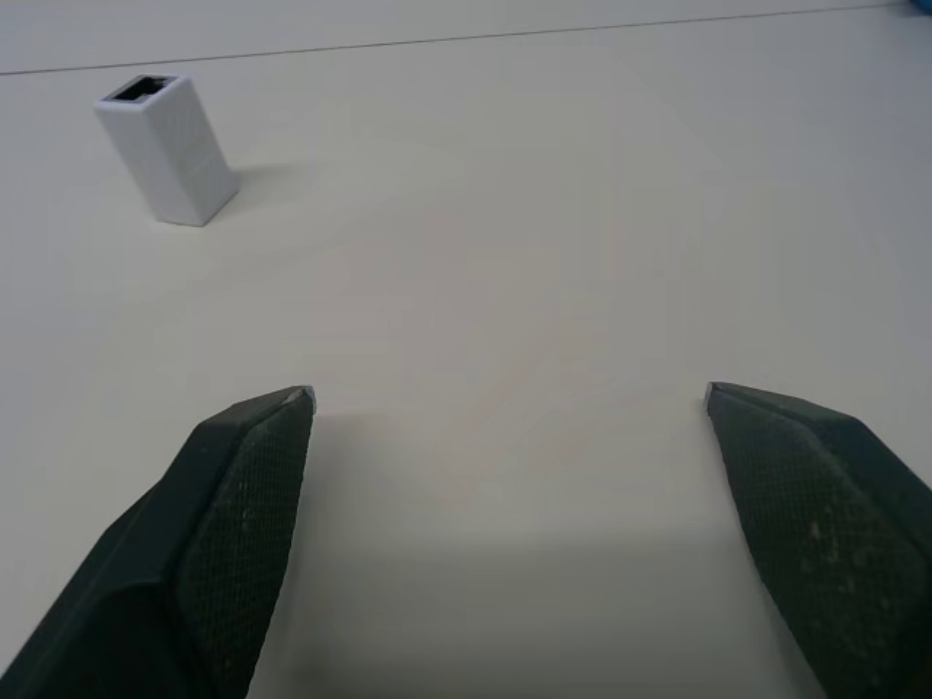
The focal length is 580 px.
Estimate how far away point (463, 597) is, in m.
0.085
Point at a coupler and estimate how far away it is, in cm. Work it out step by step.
Pixel: (165, 150)
Edges: (130, 173), (211, 127)
Size in pixels = √((211 − 130)² + (173 − 127)²) = 93 px
Actual size ≈ 2.3 cm
Depth = focal length × actual size ÷ size in pixels = 580 × 2.3 ÷ 93 = 14.3 cm
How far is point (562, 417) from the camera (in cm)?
10.5
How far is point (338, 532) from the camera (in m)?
0.092
